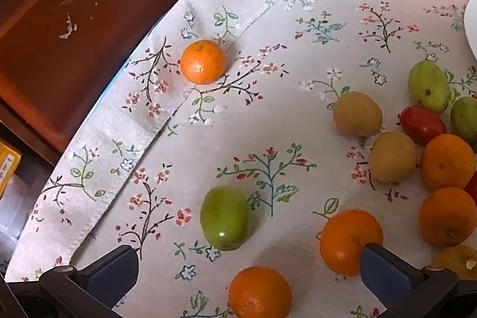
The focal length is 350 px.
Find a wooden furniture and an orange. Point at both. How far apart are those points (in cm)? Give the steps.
Wooden furniture: at (33, 12), depth ~ 17.4 cm
Orange: at (348, 232), depth ~ 16.3 cm
Gap in the image plane ~ 22.2 cm
Depth gap = 17.4 - 16.3 = 1.1 cm
Total distance = sqrt(gap in the image plane**2 + depth gap**2) = sqrt(22.2**2 + 1.1**2) = 22.2 cm
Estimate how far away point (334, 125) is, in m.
0.219
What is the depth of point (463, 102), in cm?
18.6
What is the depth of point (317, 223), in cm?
19.2
